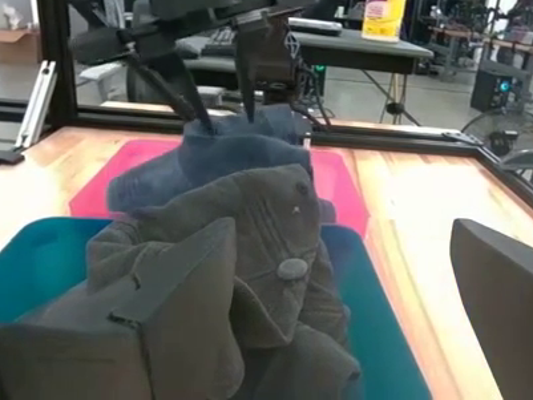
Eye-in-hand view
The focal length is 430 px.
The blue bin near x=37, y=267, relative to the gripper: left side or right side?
left
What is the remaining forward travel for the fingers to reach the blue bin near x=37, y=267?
6.9 in
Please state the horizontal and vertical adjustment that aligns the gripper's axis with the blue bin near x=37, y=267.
left: 8.4 in and down: 5.1 in
